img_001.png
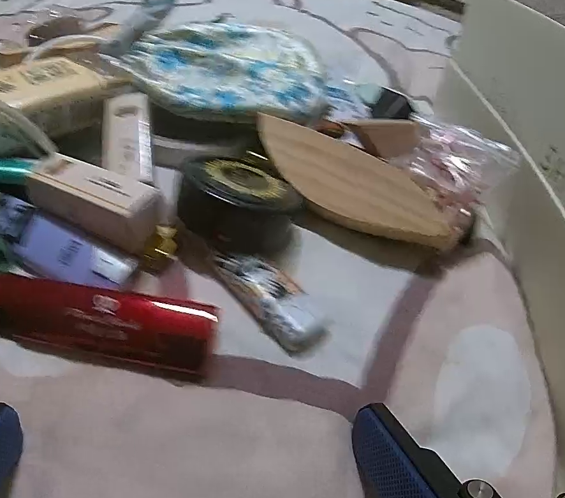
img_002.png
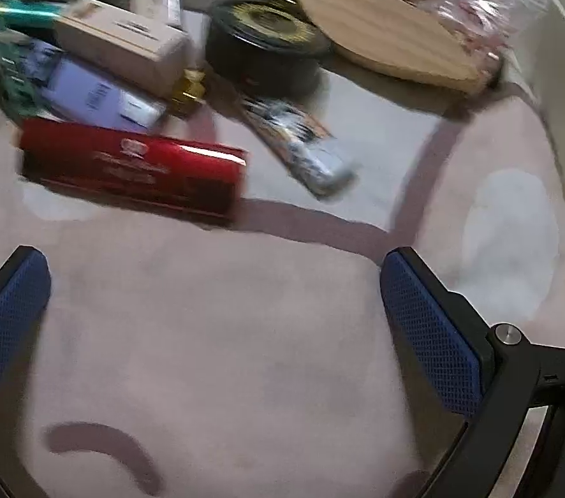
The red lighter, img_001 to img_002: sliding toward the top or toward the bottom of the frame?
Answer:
toward the top
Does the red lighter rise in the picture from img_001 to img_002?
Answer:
yes
